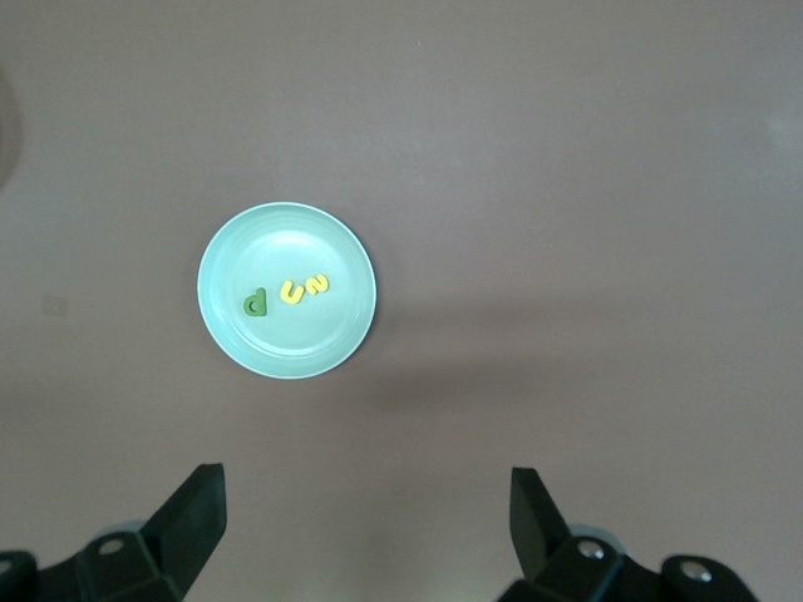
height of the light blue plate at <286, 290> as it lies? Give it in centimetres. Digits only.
1.8
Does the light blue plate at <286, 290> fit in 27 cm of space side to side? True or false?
True.
